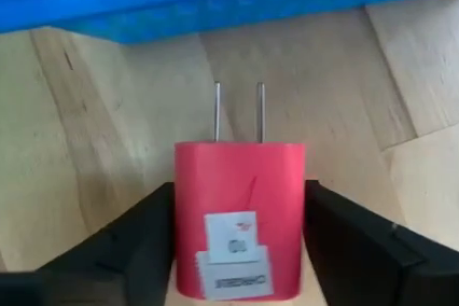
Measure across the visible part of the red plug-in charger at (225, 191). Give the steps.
Actual size ≈ 3.3 cm
Opposite edges: (176, 191), (303, 191)
Size in the image = 303 - 176 = 127 px
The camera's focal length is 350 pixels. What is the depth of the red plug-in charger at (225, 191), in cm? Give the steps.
Depth = focal length · actual size / size in the image = 350 · 3.3 / 127 = 9.1 cm
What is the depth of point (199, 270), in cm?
8.7
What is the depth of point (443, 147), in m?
0.117
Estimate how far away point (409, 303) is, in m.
0.056
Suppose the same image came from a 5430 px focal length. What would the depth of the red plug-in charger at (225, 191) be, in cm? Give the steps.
Depth = focal length · actual size / size in the image = 5430 · 3.3 / 127 = 141.1 cm
